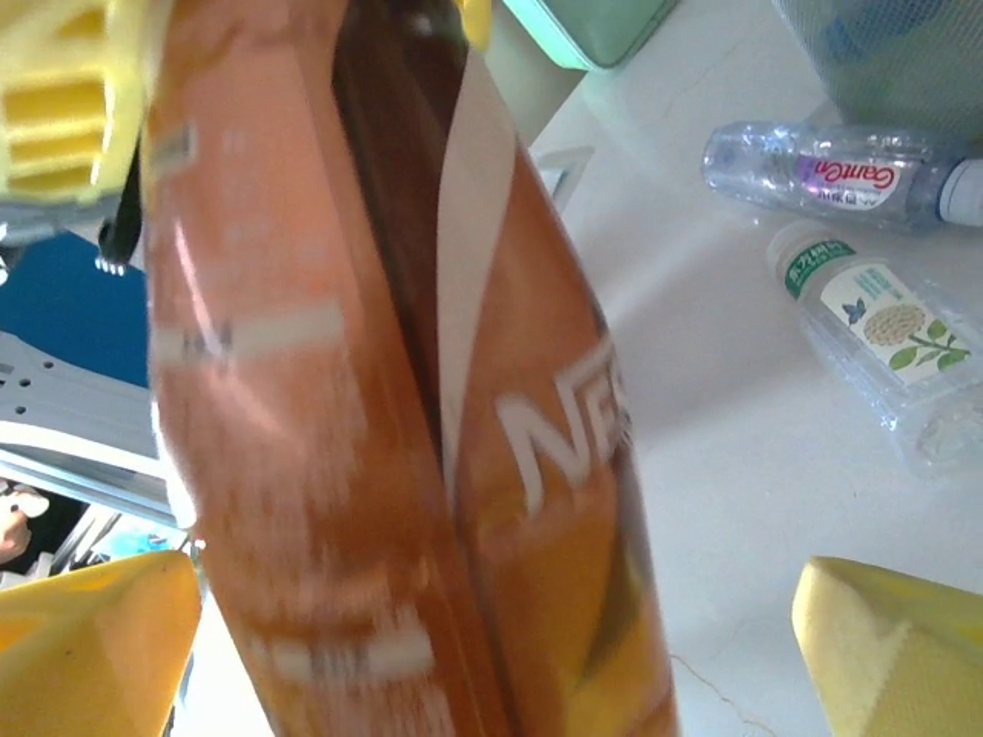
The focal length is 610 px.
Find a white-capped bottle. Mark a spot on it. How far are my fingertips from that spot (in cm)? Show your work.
Where the fingertips would meet: pixel (497, 584), depth: about 9.4 cm
White-capped bottle: pixel (879, 323), depth: about 27.5 cm
Ahead = object depth - fingertip depth = 27.5 - 9.4 = 18.1 cm
Right of the fingertips: about 17.8 cm
Down from the fingertips: about -5.4 cm
Distance = sqrt(ahead^2 + right^2 + down^2) = sqrt(18.1^2 + 17.8^2 + (-5.4)^2) = 26.0 cm
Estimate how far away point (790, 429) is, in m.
0.342
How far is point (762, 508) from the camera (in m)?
0.331
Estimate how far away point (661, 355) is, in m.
0.432
